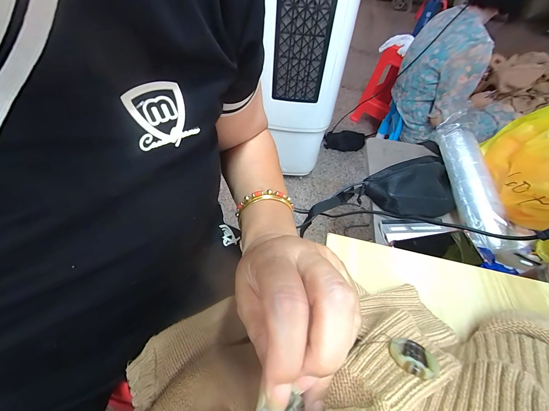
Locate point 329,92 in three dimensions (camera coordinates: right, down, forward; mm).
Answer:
(209, -429, 936)

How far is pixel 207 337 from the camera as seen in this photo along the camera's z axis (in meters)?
0.227

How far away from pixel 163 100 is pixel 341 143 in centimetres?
151.7

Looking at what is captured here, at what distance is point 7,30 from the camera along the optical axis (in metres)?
0.090

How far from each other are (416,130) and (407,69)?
25.9 centimetres

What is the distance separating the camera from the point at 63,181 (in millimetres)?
127

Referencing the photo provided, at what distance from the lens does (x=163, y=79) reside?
0.144 m

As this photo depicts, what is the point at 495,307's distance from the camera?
243 millimetres

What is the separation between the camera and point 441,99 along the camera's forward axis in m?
0.948

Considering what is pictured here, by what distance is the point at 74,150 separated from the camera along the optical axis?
0.127m

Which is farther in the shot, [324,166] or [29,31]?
[324,166]

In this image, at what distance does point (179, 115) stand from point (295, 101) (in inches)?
35.48

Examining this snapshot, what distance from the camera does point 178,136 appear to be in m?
0.156

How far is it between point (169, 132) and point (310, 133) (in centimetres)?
100.9

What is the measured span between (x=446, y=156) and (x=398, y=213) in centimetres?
18.1

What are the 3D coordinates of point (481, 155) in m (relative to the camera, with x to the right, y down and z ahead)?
(0.435, -0.106, 0.517)

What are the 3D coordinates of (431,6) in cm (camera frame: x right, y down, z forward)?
(79.5, -101.1, 124.4)

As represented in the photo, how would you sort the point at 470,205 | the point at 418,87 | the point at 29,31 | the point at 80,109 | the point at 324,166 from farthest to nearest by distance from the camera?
the point at 324,166 → the point at 418,87 → the point at 470,205 → the point at 80,109 → the point at 29,31

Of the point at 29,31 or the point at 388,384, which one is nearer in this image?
the point at 29,31

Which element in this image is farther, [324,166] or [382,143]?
[324,166]

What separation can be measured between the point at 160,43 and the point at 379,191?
1.610 ft

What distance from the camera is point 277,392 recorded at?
0.348 ft

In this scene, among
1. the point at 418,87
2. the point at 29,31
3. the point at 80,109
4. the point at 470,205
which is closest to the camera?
the point at 29,31
